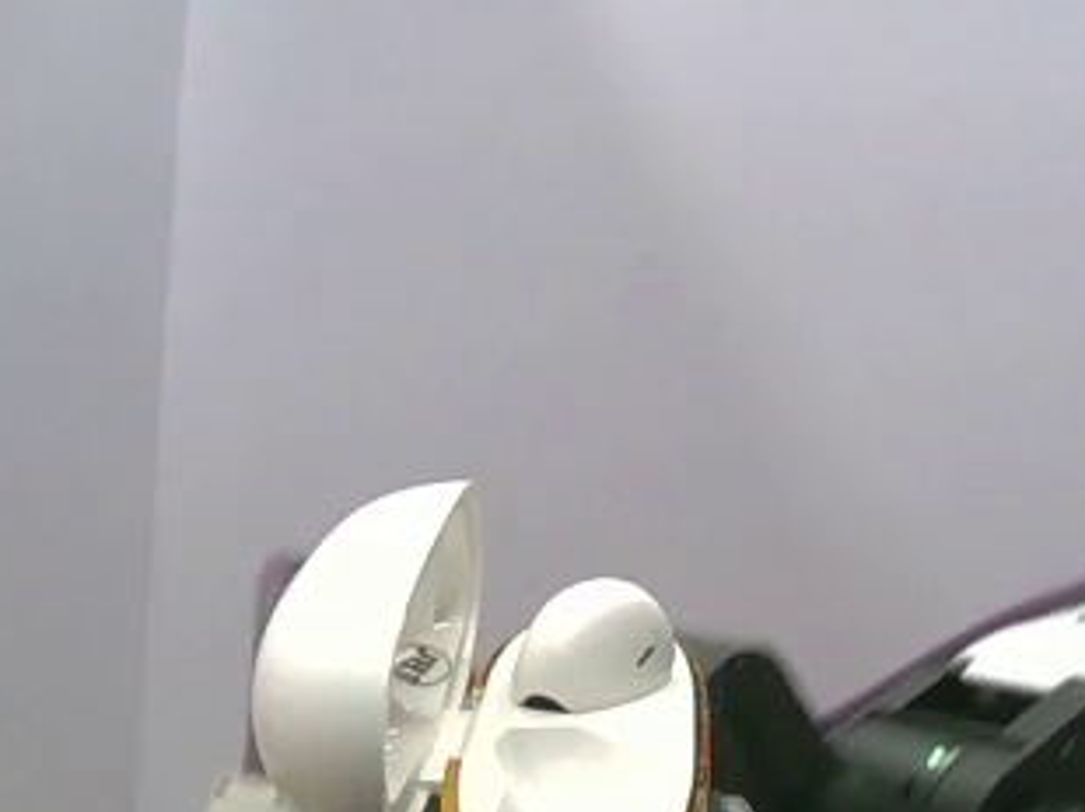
(1) Find the distance between the lid at (x=362, y=673) and the camera. Measure in m.
Solution: 0.110
(2) The white earbud at (x=603, y=645) width, in m?
Solution: 0.015
(3) Let me check the distance from the white earbud at (x=603, y=645) to the lid at (x=362, y=673). Measure in m.
Solution: 0.029
